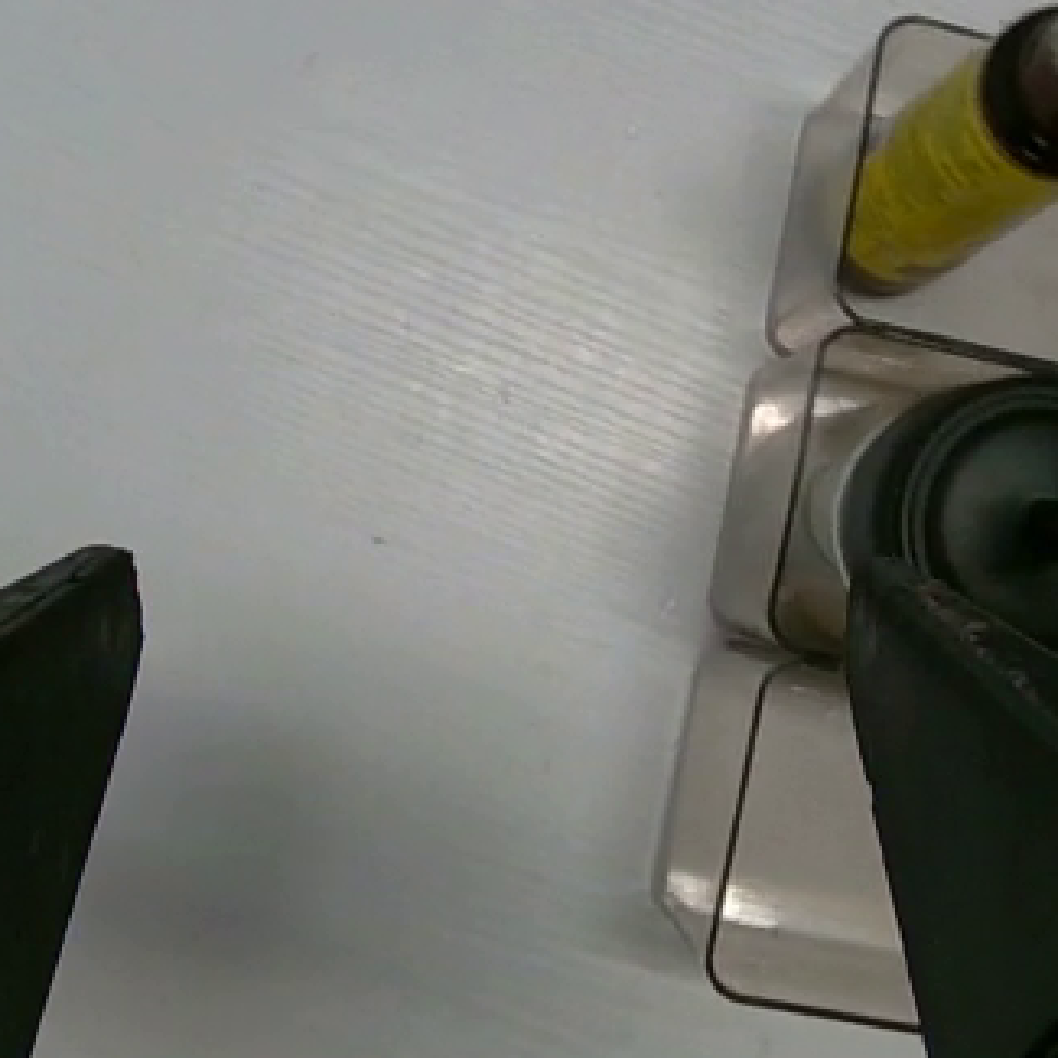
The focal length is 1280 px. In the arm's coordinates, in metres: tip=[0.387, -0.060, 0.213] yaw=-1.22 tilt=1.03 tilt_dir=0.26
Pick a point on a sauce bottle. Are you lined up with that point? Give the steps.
Sauce bottle: pixel (1053, 105)
Spot straight below the gripper: (412, 595)
Offset right in the image: about 0.117 m
Offset up in the image: about 0.092 m
Image right, in the arm's axes = (cos(yaw), sin(yaw)) = (cos(-1.22), sin(-1.22)) = (0.344, -0.939)
Image up, in the arm's axes = (-sin(yaw), cos(yaw)) = (0.939, 0.344)
Move = offset right * image right + offset up * image up = 0.117 * (0.344, -0.939) + 0.092 * (0.939, 0.344) = (0.127, -0.078) m
New position = tip + move = (0.387, -0.060) + (0.127, -0.078) = (0.514, -0.138) m
Length of the move = sqrt(0.127^2 + (-0.078)^2) = 0.149 m
Lined up (within 0.02 m)? 0.149 >= 0.02, so no
